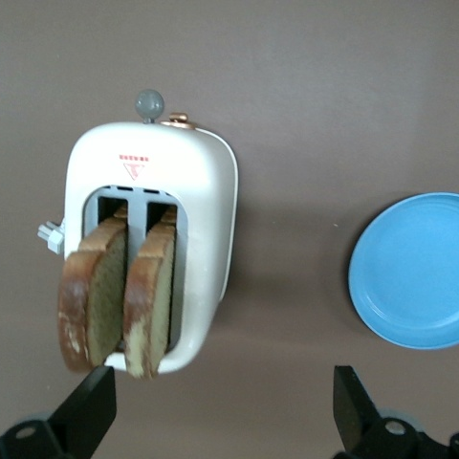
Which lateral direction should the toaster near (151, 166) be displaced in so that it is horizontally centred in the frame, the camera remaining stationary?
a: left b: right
b
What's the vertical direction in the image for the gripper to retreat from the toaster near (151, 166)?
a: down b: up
a
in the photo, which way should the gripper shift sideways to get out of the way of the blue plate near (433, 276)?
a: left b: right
a
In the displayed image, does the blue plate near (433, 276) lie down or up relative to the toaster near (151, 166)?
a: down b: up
a
